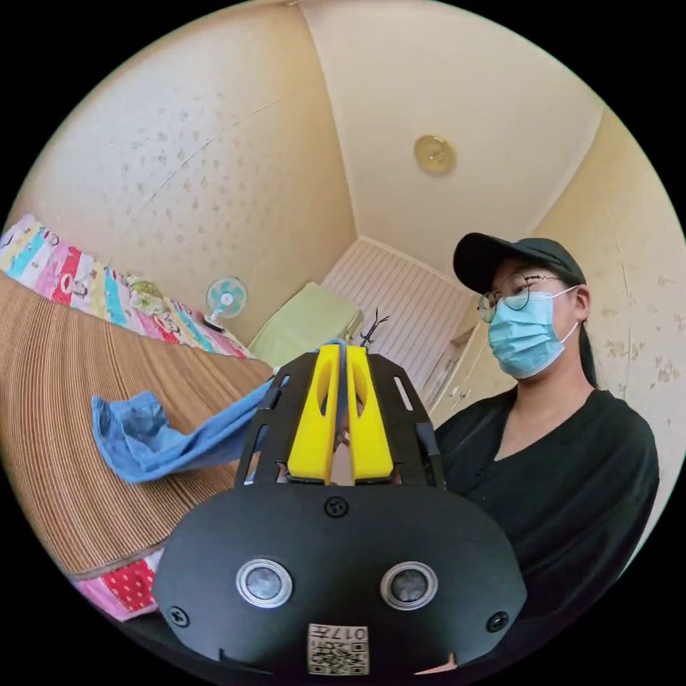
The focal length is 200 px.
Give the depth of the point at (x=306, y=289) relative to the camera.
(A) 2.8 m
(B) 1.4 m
(A)
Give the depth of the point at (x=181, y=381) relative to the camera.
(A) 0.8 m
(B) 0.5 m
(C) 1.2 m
(A)
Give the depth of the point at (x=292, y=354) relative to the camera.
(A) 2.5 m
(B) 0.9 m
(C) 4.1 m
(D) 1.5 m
(A)
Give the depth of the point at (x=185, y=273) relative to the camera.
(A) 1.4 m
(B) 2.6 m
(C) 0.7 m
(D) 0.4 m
(A)
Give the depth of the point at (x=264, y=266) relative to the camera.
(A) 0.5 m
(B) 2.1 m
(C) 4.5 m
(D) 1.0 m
(B)
